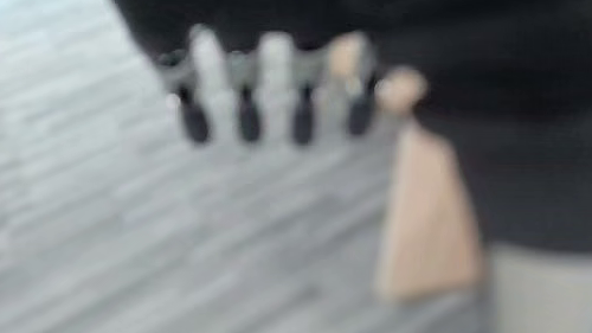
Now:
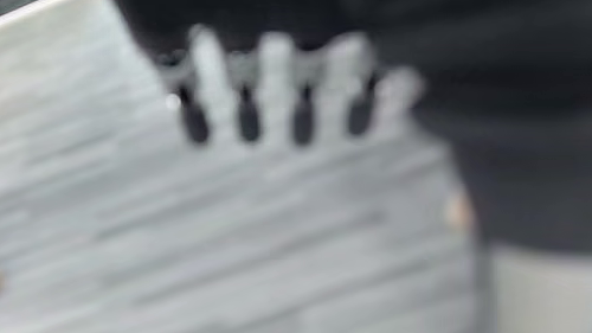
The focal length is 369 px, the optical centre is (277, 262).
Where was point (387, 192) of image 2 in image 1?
[320, 264]
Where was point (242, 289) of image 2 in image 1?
out of view
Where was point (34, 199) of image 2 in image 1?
out of view
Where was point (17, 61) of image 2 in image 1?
out of view
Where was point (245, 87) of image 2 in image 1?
on the gripper
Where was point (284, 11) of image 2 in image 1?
on the gripper
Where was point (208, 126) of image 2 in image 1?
on the gripper
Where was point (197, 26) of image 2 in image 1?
on the gripper
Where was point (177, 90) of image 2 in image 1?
on the gripper
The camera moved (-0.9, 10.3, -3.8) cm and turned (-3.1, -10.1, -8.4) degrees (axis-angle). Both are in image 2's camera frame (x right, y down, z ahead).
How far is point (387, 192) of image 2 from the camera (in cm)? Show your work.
Same point in image 1: (320, 264)
Lens distortion: small
Corrected for the turn = (320, 264) rotated by (3.1, 10.1, 8.4) degrees = (389, 255)
Disparity in y = 255 - 192 = 63 px
Pixels from centre = 255 - 262 = -7 px
Depth = (focal length * move down - pixels from centre * move ahead) / disparity = (369 * 10.3 - (-7) * (-3.8)) / 63 = (3800.7 - 26.6) / 63 = 3774.1 / 63 = 59.9 cm
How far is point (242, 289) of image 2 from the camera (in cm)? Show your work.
Same point in image 1: out of view, so can't triangulate
Estimated depth ~ 56.4 cm
